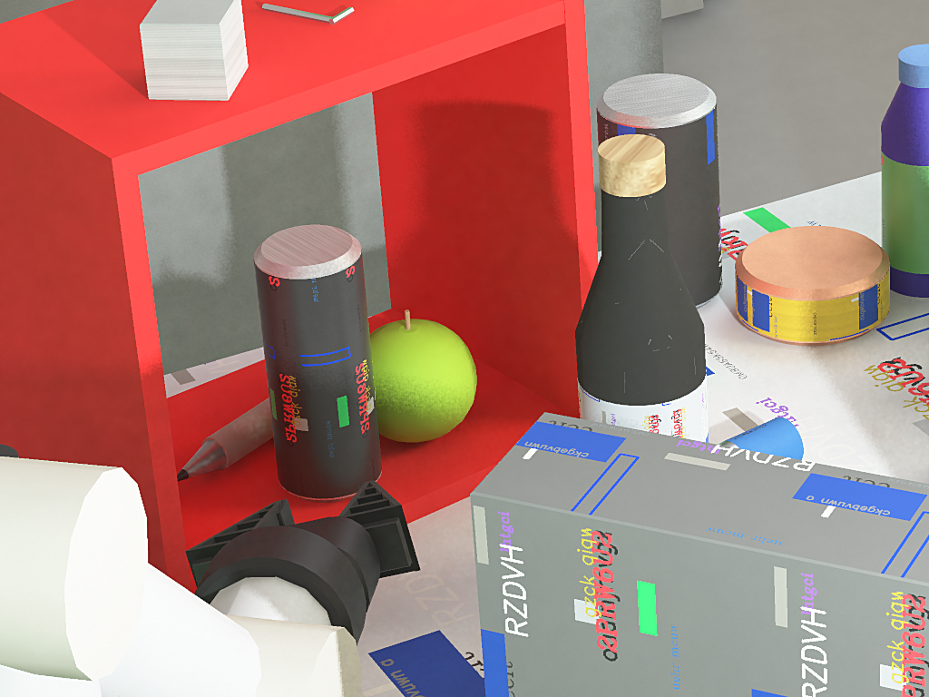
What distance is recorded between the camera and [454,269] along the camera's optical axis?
1.703m

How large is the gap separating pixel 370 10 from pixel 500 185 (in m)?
0.142

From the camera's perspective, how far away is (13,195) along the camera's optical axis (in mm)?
1506

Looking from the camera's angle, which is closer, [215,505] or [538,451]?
[538,451]

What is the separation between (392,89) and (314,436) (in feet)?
0.730

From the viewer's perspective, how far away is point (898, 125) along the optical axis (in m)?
1.727

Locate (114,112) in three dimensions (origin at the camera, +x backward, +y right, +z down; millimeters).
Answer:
(-1449, -160, -108)

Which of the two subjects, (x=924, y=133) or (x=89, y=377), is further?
(x=924, y=133)

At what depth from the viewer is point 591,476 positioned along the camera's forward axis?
1092 millimetres

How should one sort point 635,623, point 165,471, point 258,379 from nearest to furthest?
1. point 635,623
2. point 165,471
3. point 258,379

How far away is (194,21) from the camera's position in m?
1.439

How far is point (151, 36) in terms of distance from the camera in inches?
56.81

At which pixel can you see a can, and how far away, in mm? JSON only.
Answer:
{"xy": [812, 285], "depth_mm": 1713}

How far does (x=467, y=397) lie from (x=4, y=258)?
0.249m

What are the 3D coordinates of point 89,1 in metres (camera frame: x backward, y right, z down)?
(-1.572, -0.186, -0.173)

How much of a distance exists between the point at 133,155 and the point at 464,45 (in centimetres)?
18.4

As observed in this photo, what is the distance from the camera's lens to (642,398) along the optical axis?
4.749 ft

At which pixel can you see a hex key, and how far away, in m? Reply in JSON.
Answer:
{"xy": [308, 14], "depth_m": 1.530}

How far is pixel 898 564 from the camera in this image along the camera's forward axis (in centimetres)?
103.0
